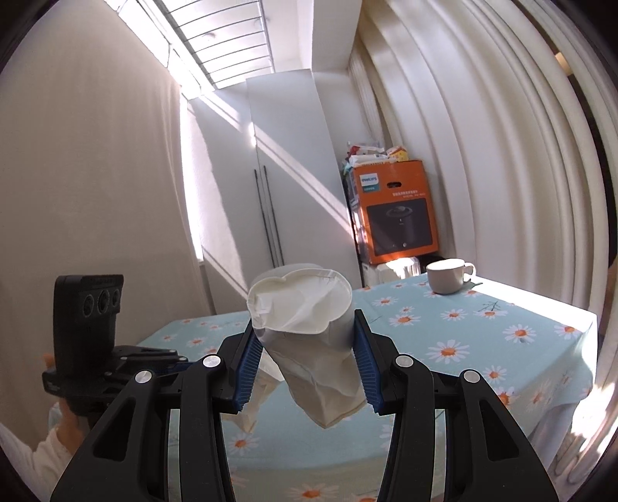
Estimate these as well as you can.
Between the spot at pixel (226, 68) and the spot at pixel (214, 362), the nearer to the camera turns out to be the spot at pixel (214, 362).
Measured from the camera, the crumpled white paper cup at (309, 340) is four inches away.
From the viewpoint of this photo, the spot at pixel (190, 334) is twenty-three inches away.
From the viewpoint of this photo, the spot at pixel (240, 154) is fifty-seven inches away.
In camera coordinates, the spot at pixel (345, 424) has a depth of eight inches.
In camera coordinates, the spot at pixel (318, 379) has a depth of four inches.
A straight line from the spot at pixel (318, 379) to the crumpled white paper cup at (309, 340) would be one inch long.
